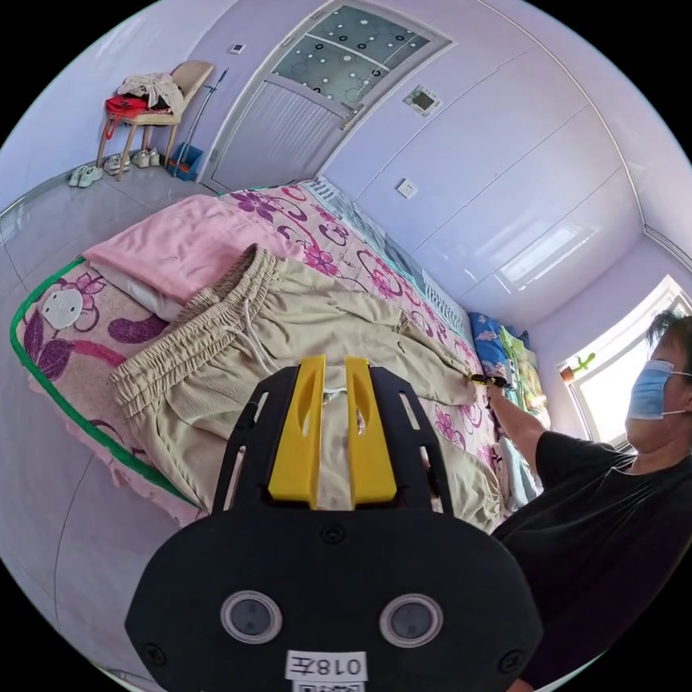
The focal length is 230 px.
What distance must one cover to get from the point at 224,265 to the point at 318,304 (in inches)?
7.35

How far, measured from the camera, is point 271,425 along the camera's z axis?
0.258 feet

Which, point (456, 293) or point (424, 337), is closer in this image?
point (424, 337)

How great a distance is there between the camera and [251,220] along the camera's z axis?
0.445 m

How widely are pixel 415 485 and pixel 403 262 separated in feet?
4.378

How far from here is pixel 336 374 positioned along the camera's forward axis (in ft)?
1.342

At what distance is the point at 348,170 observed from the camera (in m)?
1.221

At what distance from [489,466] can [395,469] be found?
84.4cm

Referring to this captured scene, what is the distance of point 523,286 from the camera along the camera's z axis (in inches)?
57.29

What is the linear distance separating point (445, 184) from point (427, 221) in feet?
0.955

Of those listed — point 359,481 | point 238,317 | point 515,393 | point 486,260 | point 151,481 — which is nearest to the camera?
point 359,481

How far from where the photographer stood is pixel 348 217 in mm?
1064

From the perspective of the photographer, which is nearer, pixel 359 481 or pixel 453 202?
pixel 359 481

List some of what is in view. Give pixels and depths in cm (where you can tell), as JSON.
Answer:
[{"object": "chair", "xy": [193, 76]}, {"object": "folded pink cloth", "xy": [184, 244], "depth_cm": 29.3}, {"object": "door", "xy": [305, 103]}, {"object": "black shirt", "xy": [609, 528]}, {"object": "yellow-beige long pants", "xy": [296, 327], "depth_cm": 36.8}]

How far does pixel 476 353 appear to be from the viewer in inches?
51.95

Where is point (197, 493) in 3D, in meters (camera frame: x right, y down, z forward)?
(-0.155, 0.152, 0.172)

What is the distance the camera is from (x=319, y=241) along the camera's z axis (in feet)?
2.236

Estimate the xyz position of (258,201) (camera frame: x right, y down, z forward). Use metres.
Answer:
(-0.251, -0.427, 0.558)
